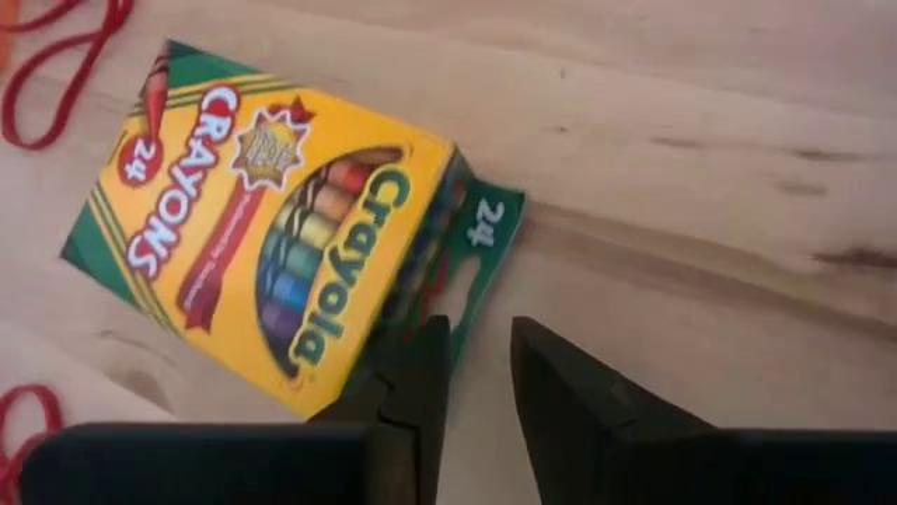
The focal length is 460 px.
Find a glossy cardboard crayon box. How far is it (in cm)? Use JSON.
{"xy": [266, 222], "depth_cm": 11.0}
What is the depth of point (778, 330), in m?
0.104
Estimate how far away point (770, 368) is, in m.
0.103
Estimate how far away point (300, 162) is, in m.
0.110
